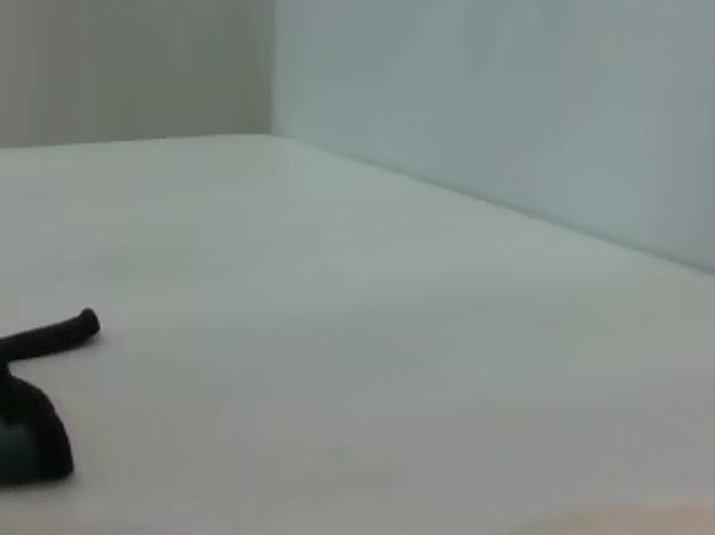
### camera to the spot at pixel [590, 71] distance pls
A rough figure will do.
66 cm

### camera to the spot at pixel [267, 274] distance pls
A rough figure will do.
58 cm

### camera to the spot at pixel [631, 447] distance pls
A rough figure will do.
42 cm

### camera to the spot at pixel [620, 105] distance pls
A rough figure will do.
64 cm

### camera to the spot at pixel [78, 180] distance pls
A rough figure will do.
72 cm

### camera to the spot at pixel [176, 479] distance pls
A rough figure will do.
38 cm

